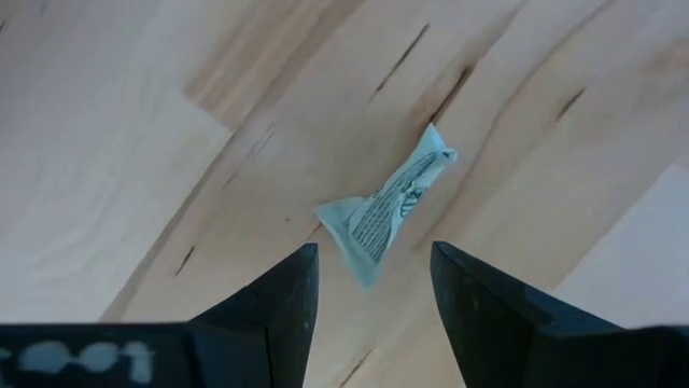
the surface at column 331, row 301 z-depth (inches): 5
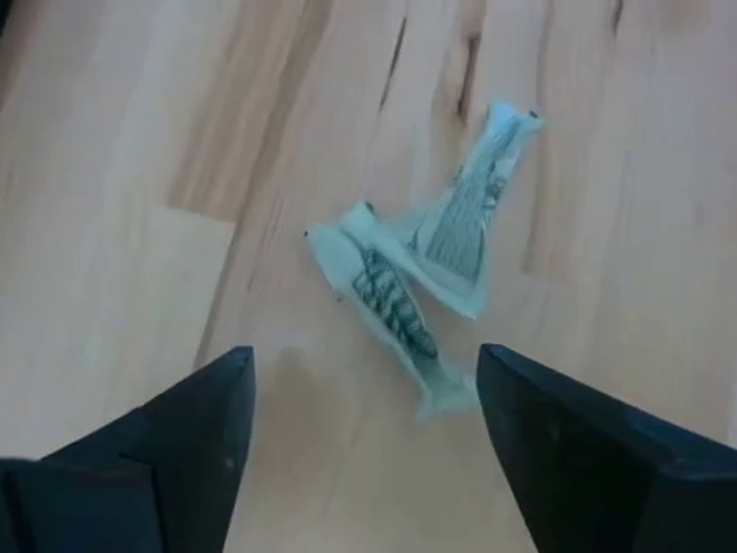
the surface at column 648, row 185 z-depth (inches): 5
